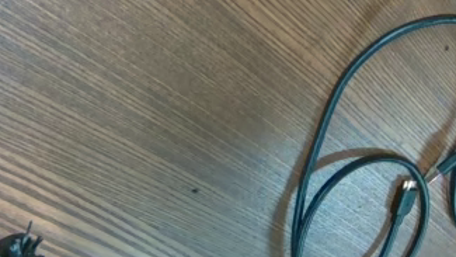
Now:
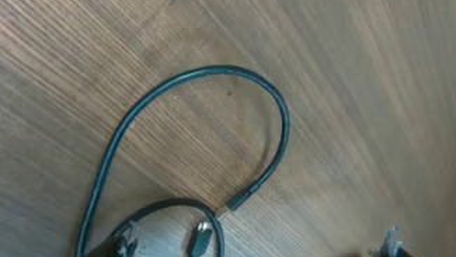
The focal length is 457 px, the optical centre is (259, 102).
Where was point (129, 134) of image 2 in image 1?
[348, 91]
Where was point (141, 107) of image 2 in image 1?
[359, 63]
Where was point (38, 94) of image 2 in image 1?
[271, 53]
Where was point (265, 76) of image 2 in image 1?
out of view
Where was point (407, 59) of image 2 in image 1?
out of view
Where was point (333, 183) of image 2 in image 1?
out of view
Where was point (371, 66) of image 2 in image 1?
out of view
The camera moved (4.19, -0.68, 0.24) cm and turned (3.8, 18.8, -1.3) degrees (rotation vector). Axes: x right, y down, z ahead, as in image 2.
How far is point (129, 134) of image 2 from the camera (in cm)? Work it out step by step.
Match in image 1: (348, 91)
Lens distortion: small
With the camera's turn undone = (348, 91) rotated by (-3.8, -18.8, 1.3) degrees = (196, 122)
Parallax in x = 196 - 129 = 67 px
Pixels from centre = 196 - 259 = -63 px
Depth = (focal length * move right - pixels from centre * move ahead) / parallax = (457 * 4.19 - (-63) * 0.24) / 67 = (1914.83 - (-15.12)) / 67 = 1929.95 / 67 = 28.8 cm
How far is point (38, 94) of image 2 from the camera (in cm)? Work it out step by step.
Match in image 1: (271, 53)
Lens distortion: small
With the camera's turn undone = (271, 53) rotated by (-3.8, -18.8, 1.3) degrees = (118, 81)
Parallax in x = 118 - 38 = 80 px
Pixels from centre = 118 - 259 = -141 px
Depth = (focal length * move right - pixels from centre * move ahead) / parallax = (457 * 4.19 - (-141) * 0.24) / 80 = (1914.83 - (-33.84)) / 80 = 1948.67 / 80 = 24.4 cm
